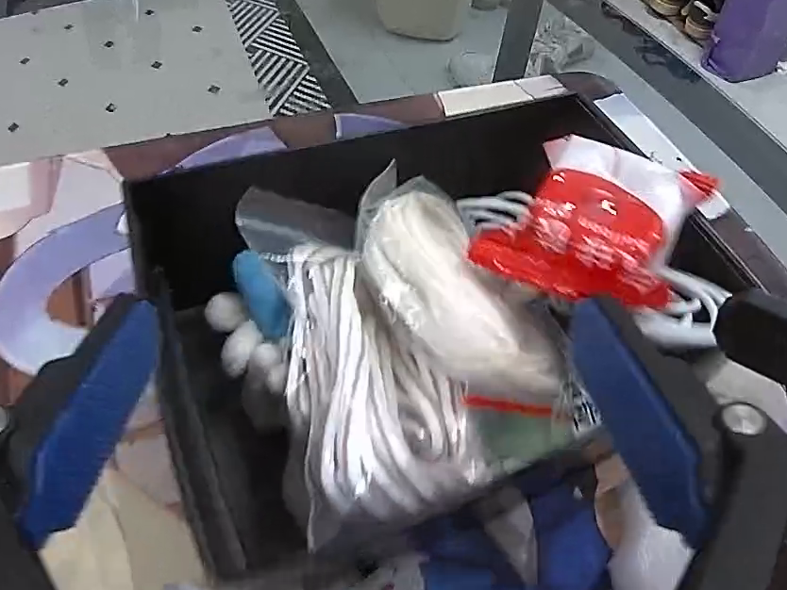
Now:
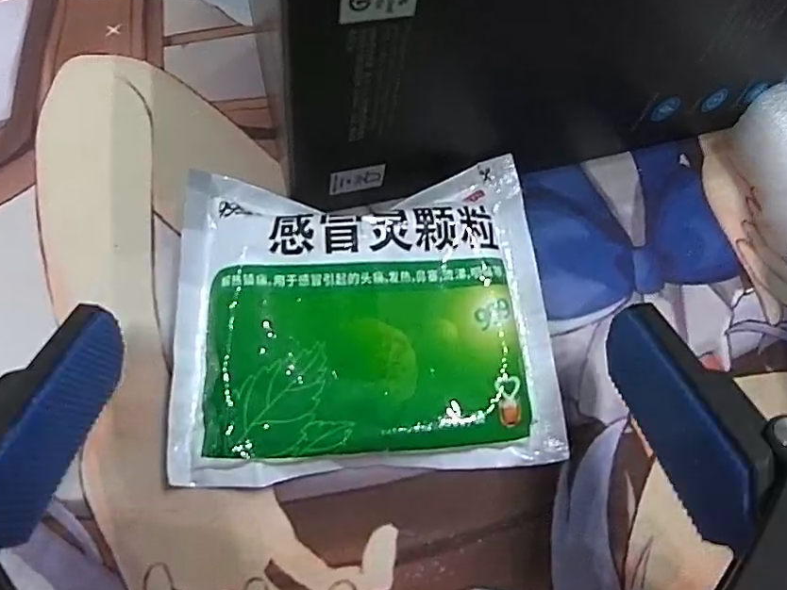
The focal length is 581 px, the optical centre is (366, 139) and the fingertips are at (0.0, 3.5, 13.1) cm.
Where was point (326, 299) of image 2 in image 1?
out of view
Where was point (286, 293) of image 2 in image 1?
out of view
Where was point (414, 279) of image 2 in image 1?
out of view
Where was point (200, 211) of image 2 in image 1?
out of view
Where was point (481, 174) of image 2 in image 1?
[392, 569]
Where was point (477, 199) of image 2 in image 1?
out of view
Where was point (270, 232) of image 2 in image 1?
out of view
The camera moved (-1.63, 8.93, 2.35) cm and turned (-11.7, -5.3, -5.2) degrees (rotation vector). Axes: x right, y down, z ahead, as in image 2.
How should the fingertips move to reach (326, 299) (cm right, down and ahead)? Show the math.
Match in image 1: out of view, so can't triangulate
Depth by eye ≈ 11.3 cm
Right of the camera = (x - centre x) * depth / focal length = (326 - 366) * 11.3 / 581 = -0.8 cm
Down from the camera = (y - centre y) * depth / focal length = (299 - 139) * 11.3 / 581 = 3.1 cm
Offset = (right, down, depth) - fingertips = (-0.8, 3.1, 11.3) - (0.0, 3.5, 13.1) = (-0.8, -0.4, -1.8) cm
If I closed now, would that point be between the fingertips? yes
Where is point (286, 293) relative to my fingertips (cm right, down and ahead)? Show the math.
Match in image 1: out of view, so can't triangulate
Depth by eye ≈ 11.3 cm
Right of the camera = (x - centre x) * depth / focal length = (286 - 366) * 11.3 / 581 = -1.6 cm
Down from the camera = (y - centre y) * depth / focal length = (293 - 139) * 11.3 / 581 = 3.0 cm
Offset = (right, down, depth) - fingertips = (-1.6, 3.0, 11.3) - (0.0, 3.5, 13.1) = (-1.6, -0.5, -1.8) cm
If I closed now, would that point be between the fingertips? yes
